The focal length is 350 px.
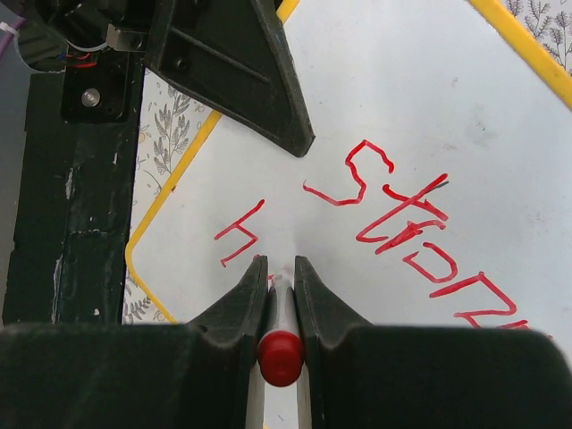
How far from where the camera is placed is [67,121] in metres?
0.357

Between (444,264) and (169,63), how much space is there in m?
0.157

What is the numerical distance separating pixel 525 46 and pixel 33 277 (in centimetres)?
41.2

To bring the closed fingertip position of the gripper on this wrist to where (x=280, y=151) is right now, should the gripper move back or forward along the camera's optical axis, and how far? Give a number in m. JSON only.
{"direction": "forward", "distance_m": 0.027}

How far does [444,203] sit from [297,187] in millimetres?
69

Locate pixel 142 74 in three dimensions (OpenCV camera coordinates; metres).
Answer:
(-0.148, -0.148, 0.359)

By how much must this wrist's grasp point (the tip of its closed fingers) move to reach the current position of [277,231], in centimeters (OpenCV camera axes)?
(-0.3, -1.2, 4.4)

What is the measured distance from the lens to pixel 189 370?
39 millimetres

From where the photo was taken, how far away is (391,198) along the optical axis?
6.22 inches

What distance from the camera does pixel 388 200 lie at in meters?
0.159

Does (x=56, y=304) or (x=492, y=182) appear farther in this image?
(x=56, y=304)

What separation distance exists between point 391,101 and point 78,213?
32.2 cm

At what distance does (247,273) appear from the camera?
12.7 cm

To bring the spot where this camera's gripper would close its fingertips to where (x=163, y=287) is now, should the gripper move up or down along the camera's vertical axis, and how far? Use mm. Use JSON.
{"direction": "down", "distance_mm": 32}

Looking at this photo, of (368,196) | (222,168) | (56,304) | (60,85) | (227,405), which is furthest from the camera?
(60,85)

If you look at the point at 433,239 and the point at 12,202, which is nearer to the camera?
the point at 433,239

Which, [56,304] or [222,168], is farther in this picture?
[56,304]

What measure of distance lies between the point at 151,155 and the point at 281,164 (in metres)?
0.211

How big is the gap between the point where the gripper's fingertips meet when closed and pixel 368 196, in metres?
0.051

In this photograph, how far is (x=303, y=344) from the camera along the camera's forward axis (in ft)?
0.251

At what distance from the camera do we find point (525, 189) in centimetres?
13.4

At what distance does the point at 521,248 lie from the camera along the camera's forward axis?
14.1 centimetres

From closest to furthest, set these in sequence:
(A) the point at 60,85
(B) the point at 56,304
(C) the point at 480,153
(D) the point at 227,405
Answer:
1. (D) the point at 227,405
2. (C) the point at 480,153
3. (B) the point at 56,304
4. (A) the point at 60,85

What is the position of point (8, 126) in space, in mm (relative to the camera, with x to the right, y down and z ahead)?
(-292, -97, 365)

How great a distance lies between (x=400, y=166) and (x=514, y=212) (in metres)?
0.047

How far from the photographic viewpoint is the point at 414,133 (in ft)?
0.476

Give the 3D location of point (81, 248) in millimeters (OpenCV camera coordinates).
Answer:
(-199, 29, 339)
